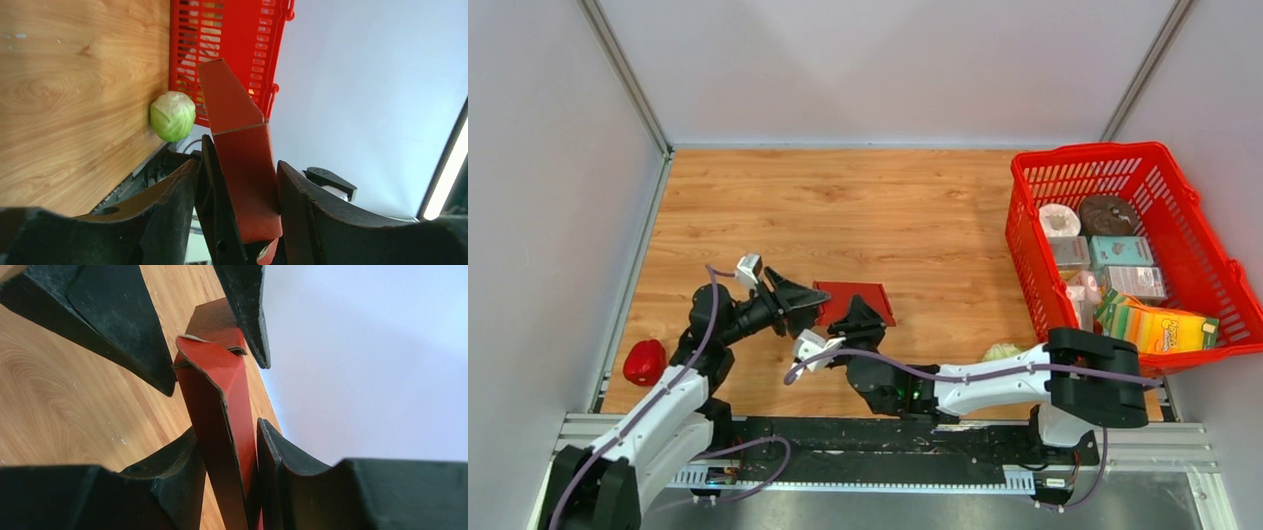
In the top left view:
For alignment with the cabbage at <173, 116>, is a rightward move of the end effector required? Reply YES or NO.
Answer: NO
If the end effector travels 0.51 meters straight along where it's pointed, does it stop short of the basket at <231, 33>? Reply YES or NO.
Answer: NO
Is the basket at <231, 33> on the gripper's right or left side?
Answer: left
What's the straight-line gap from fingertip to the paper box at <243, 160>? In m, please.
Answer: approx. 0.024 meters
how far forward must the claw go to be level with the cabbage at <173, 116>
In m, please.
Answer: approx. 0.225 meters
